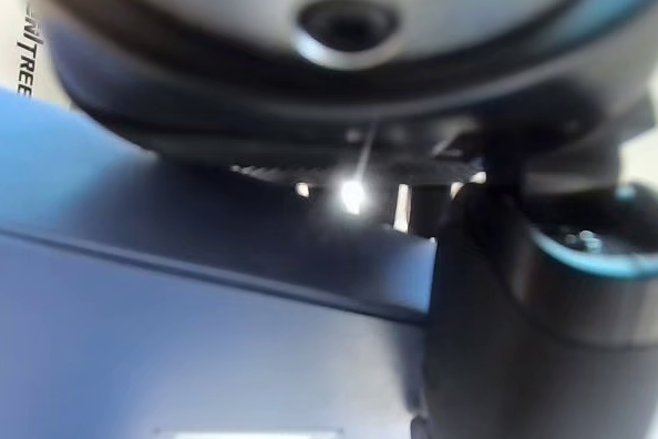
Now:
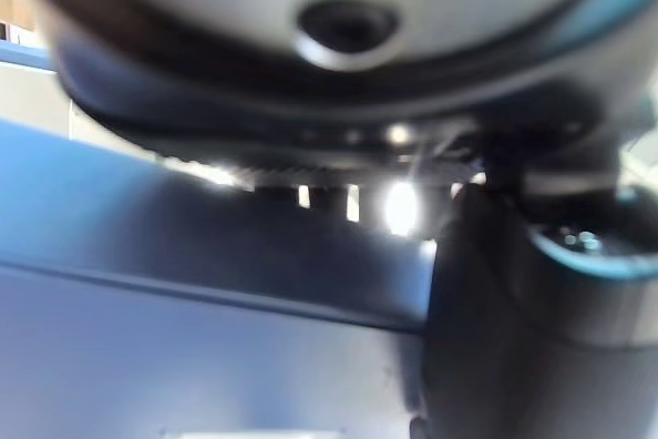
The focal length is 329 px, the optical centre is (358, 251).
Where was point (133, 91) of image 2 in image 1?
on the gripper
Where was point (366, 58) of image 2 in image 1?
moved
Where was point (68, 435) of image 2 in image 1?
out of view
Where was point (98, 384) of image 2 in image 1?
out of view
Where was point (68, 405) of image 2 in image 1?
out of view
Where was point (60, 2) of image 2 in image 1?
on the gripper
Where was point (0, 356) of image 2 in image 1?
out of view
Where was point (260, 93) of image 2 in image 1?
on the gripper
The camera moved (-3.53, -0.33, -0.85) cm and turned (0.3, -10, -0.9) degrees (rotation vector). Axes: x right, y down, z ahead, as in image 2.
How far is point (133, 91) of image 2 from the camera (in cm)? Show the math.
Same point in image 1: it moves with the camera, so can't triangulate
Depth by eye ≈ 4.7 cm
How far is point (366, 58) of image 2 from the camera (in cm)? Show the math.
Same point in image 1: it moved, so can't triangulate
Depth by eye ≈ 4.3 cm
